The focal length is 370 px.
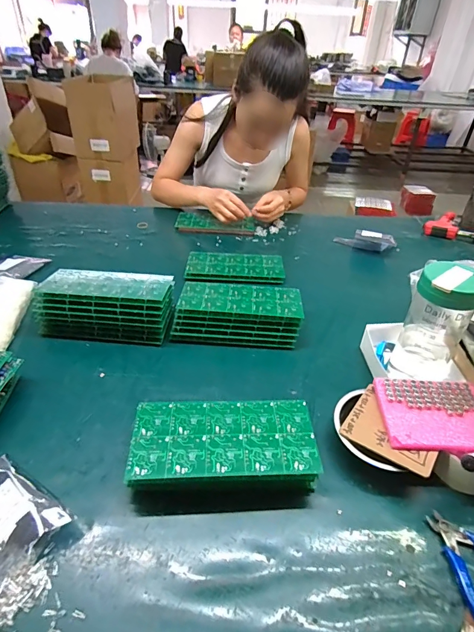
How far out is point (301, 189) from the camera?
1348mm

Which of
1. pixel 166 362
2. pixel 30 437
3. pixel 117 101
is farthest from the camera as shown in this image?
pixel 117 101

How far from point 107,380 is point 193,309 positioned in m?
0.188

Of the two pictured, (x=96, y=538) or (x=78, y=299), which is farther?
(x=78, y=299)

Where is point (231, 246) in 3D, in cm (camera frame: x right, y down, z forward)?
(-1.4, -19.5, 104.5)

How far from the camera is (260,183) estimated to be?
1256 millimetres

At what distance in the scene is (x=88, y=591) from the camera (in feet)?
1.229

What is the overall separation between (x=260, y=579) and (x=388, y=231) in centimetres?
108.3

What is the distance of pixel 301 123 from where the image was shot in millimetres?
1162

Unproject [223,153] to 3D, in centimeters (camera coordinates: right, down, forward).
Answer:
(-4.2, -49.9, 113.8)

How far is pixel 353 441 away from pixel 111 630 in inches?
12.99

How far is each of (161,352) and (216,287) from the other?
169 mm

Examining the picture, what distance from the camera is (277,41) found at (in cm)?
84.6

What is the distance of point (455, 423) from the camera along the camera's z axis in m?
0.485

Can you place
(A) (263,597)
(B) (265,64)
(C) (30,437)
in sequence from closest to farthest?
(A) (263,597) < (C) (30,437) < (B) (265,64)

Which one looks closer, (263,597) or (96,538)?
(263,597)

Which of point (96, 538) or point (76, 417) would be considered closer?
point (96, 538)

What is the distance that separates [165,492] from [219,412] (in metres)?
0.118

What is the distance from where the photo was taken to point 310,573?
39.3 centimetres

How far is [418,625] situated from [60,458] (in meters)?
0.442

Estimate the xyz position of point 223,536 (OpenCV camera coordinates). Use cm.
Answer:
(-1.5, 25.1, 42.2)

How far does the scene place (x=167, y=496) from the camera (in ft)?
1.517

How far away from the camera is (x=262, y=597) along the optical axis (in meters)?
0.374
